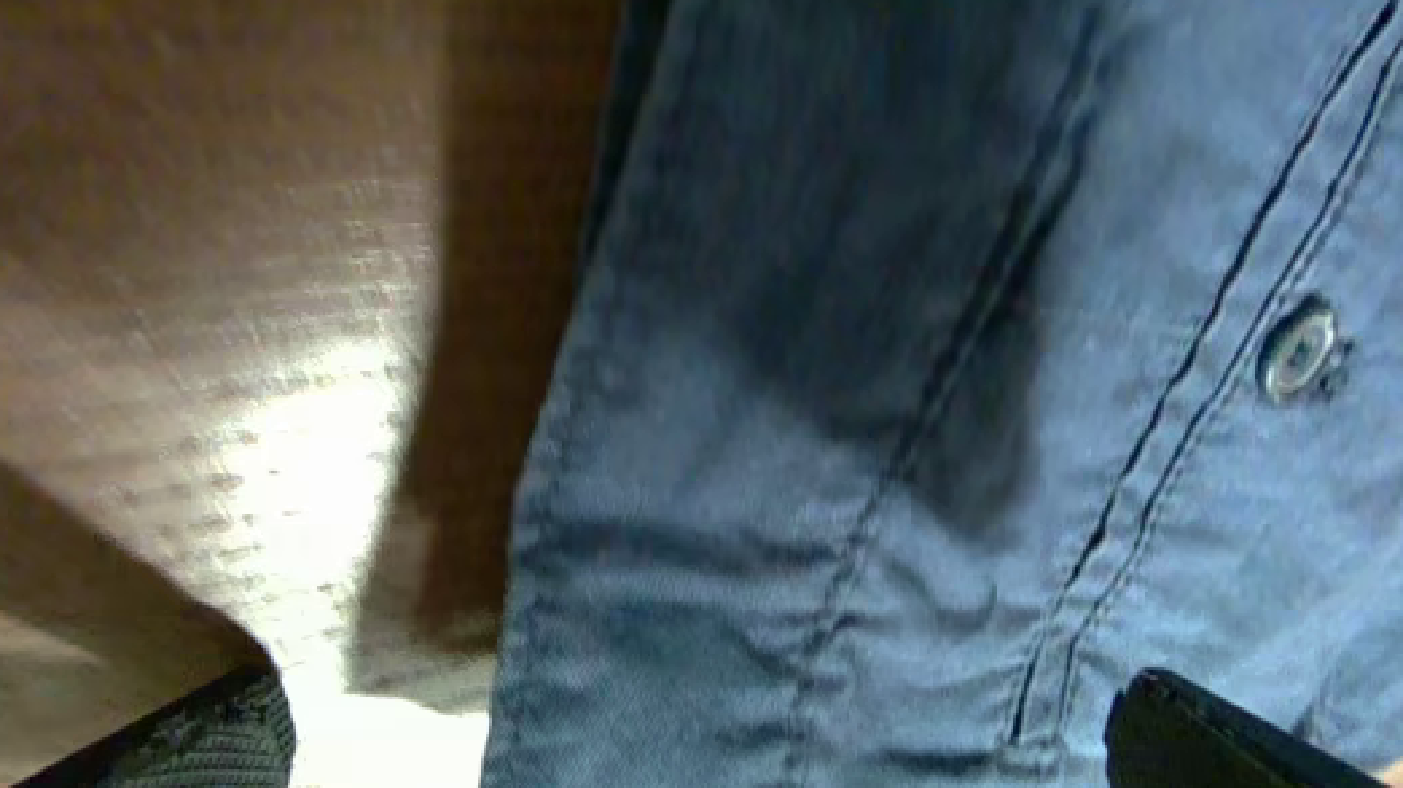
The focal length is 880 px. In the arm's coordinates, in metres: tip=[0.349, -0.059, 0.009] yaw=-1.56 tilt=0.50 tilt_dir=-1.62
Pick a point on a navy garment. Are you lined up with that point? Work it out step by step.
Navy garment: pixel (1014, 160)
Where the gripper would land: (640, 640)
Gap right in the image ≈ 0.046 m
Gap up in the image ≈ 0.055 m
Image right, in the arm's axes = (cos(yaw), sin(yaw)) = (cos(-1.56), sin(-1.56)) = (0.011, -1.000)
Image up, in the arm's axes = (-sin(yaw), cos(yaw)) = (1.000, 0.011)
Move = gap right × image right + gap up × image up = 0.046 × (0.011, -1.000) + 0.055 × (1.000, 0.011) = (0.056, -0.045) m
Goal = tip + move = (0.349, -0.059) + (0.056, -0.045) = (0.405, -0.104) m
Distance to move = √(0.056² + (-0.045)²) = 0.072 m
Lined up (within 0.02 m)? 0.072 ≥ 0.02, so no
